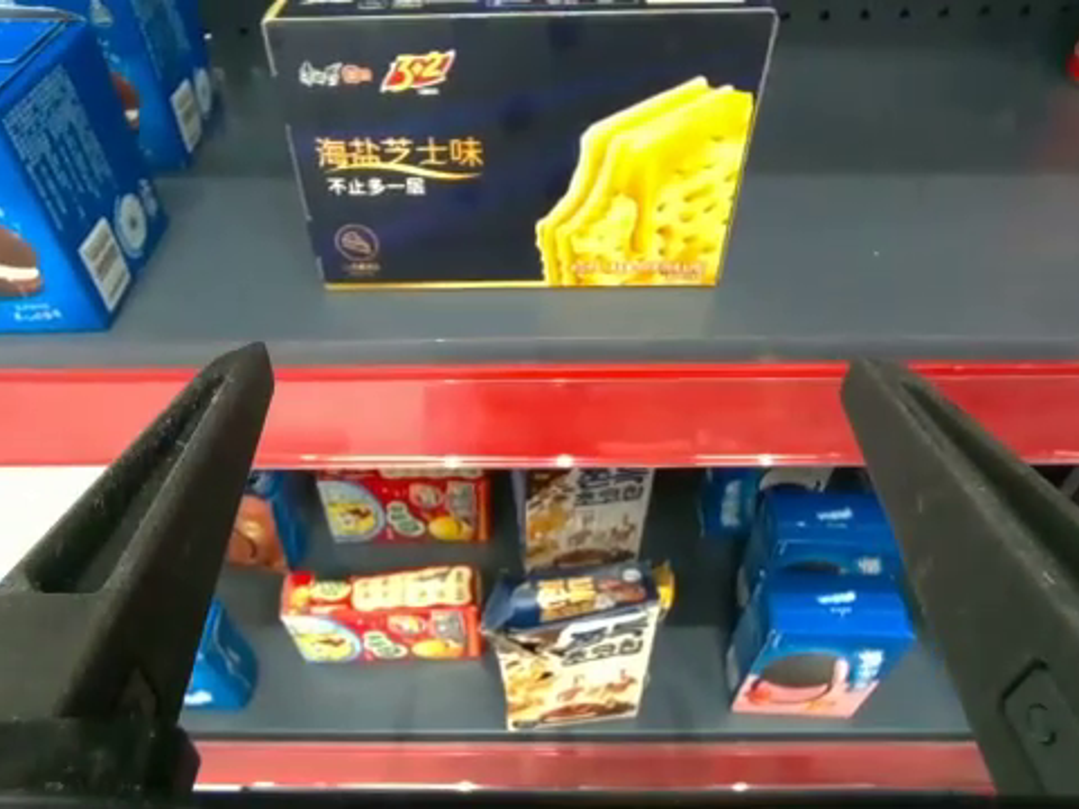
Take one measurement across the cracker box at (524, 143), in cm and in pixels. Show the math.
Actual span ~ 15.5 cm
Edges: (291, 143), (747, 143)
Span in pixels = 747 - 291 = 456 px
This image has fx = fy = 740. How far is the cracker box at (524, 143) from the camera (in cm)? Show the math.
Depth = focal length * actual span / span in pixels = 740 * 15.5 / 456 = 25.2 cm
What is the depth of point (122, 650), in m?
0.076
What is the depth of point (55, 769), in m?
0.063
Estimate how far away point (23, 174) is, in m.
0.233
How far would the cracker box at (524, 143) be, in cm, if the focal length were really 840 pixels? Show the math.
Depth = focal length * actual span / span in pixels = 840 * 15.5 / 456 = 28.6 cm
